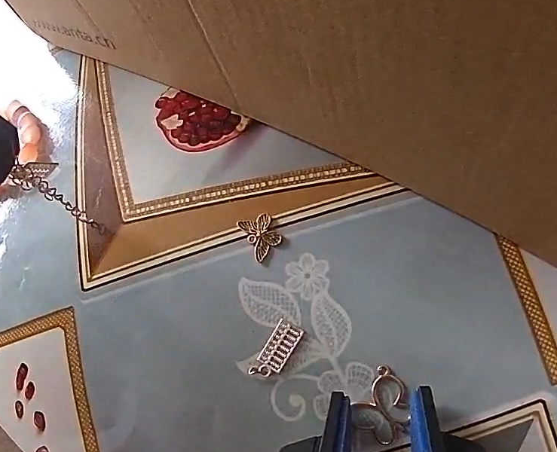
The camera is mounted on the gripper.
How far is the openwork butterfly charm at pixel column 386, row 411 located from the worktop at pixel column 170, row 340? Roughly 0.070 meters in a straight line.
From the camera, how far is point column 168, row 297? Roughly 0.146 meters.
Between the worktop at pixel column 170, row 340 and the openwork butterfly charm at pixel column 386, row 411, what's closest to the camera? The openwork butterfly charm, by the look of it.
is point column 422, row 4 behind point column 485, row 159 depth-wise no
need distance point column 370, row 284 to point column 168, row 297 It's about 0.064 meters.
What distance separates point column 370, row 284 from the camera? Roughly 0.133 meters.
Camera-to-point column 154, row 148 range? 0.170 meters.
